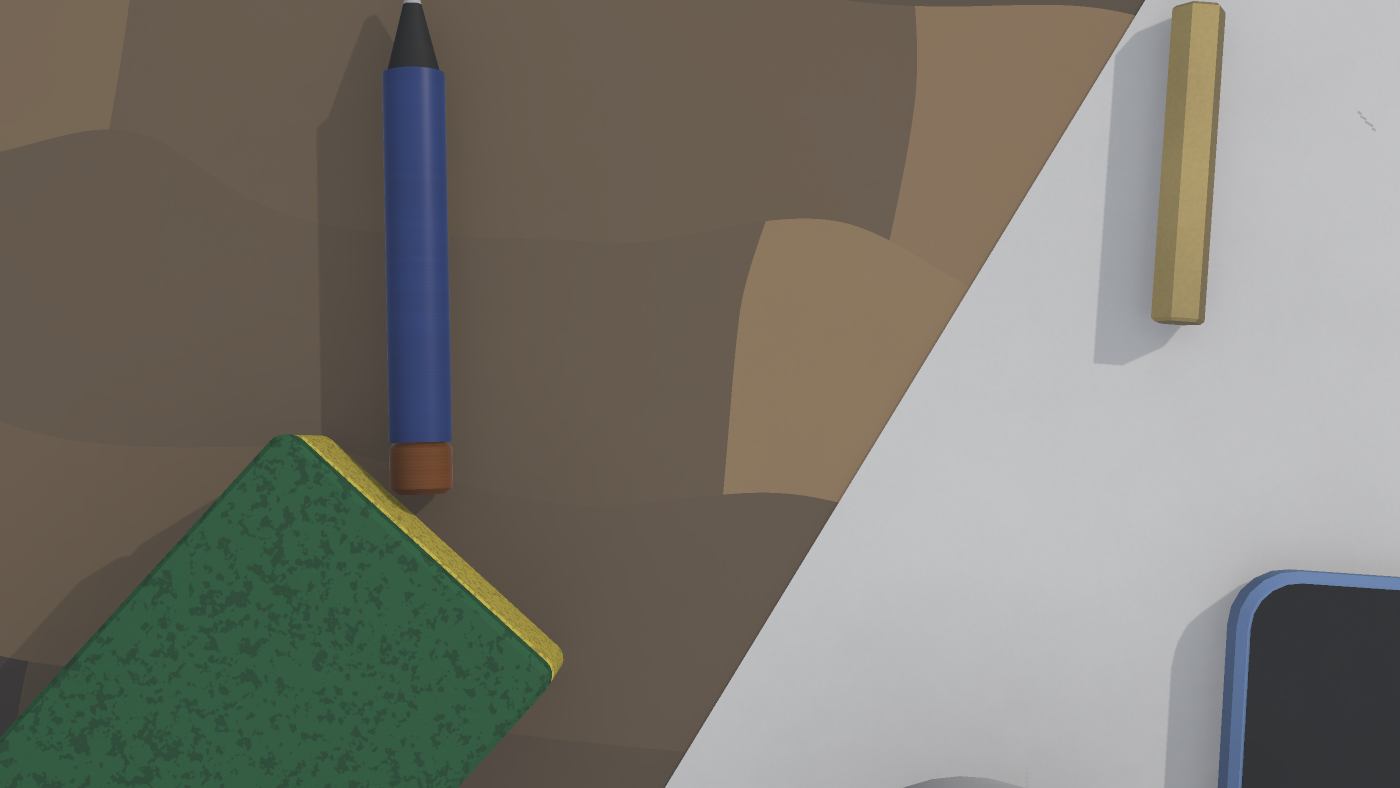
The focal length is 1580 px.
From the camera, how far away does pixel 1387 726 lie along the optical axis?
0.911 feet

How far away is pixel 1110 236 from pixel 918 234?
3.5 cm

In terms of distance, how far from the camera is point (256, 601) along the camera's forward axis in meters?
0.260

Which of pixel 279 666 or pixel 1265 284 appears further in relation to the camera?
pixel 1265 284

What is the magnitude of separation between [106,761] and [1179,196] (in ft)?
0.678

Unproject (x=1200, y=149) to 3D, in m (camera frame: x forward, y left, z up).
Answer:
(0.281, -0.089, 0.043)

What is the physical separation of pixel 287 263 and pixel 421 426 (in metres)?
0.042

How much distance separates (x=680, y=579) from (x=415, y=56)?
105 millimetres

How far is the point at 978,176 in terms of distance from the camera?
0.951ft

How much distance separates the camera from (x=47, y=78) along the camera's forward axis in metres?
0.291

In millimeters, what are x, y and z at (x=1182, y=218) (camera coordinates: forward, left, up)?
(281, -86, 31)

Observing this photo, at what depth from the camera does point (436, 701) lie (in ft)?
0.851

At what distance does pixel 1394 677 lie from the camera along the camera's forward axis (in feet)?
0.912

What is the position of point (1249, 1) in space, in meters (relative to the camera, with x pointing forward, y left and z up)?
(0.290, -0.101, 0.072)

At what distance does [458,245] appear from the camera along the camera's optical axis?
29.0cm

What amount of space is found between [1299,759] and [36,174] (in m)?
0.250

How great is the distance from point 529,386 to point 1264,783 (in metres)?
0.148

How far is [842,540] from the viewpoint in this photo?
28.7 cm

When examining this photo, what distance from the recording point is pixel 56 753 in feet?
0.851

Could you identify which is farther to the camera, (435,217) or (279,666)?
(435,217)

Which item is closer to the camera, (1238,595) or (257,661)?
(257,661)
